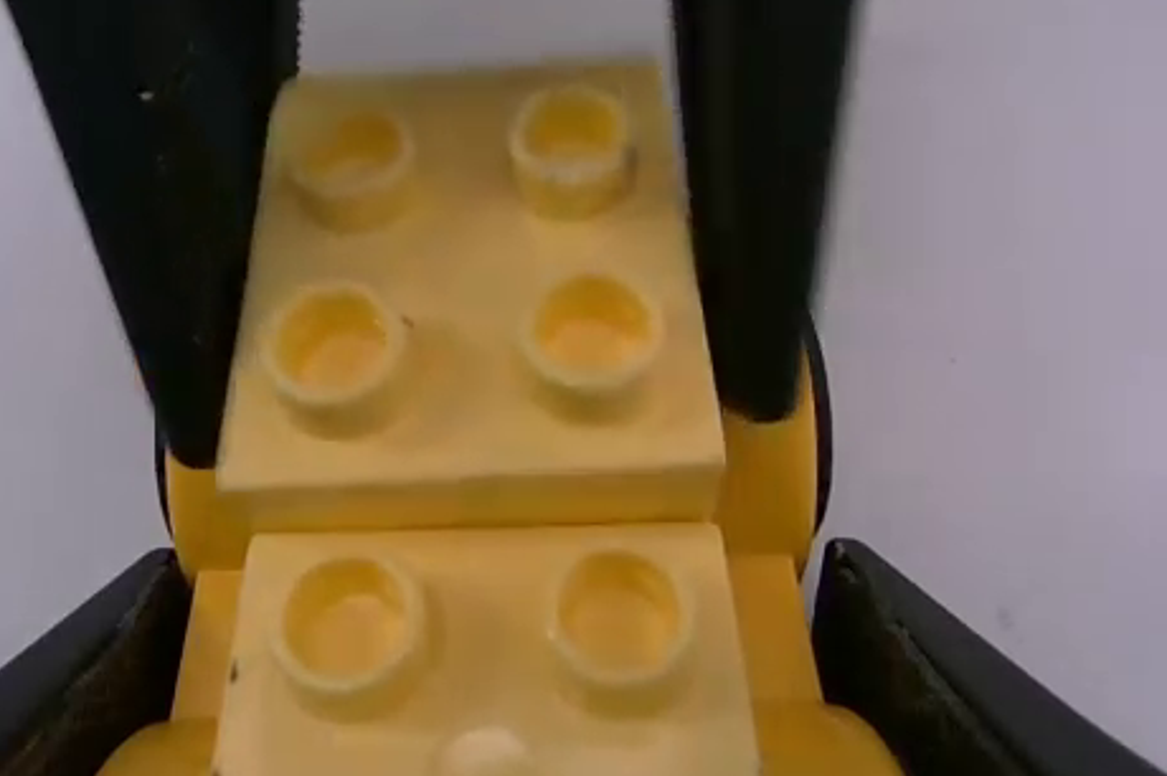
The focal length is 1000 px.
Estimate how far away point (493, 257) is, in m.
0.073
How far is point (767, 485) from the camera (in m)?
0.085
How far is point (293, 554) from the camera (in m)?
0.066
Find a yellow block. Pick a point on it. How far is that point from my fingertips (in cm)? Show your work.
Where the fingertips would meet: pixel (510, 604), depth ~ 9.5 cm
Yellow block: pixel (490, 683), depth ~ 6.1 cm
Ahead = object depth - fingertip depth = 6.1 - 9.5 = -3.4 cm
Right of the fingertips ~ -0.1 cm
Down from the fingertips ~ -0.8 cm
Total distance = sqrt(ahead**2 + right**2 + down**2) = sqrt((-3.4)**2 + (-0.1)**2 + (-0.8)**2) = 3.5 cm
